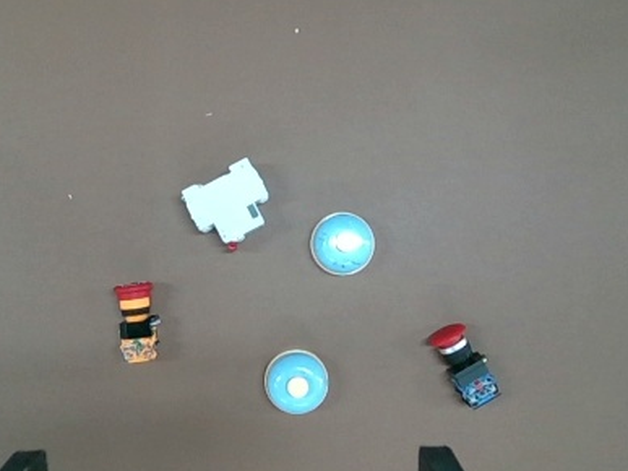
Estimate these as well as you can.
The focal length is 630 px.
<question>More than 120 cm between the camera and the spot at pixel (424, 244)?</question>
<answer>Nope.</answer>
<question>What is the distance between the camera and the spot at pixel (109, 444)? In centimeters, please. No need to be exact. Tell me briefly.</question>
<answer>Around 62 cm.</answer>
<question>what depth is the spot at pixel (31, 12) at
In centimeters, please. No need to be exact. Tell me briefly.</question>
<answer>Somewhere near 65 cm.</answer>
<question>What's the distance to the spot at pixel (549, 99) from the camera position? In centimeters, please. No need to be exact. Tell me briefly.</question>
<answer>67 cm.</answer>
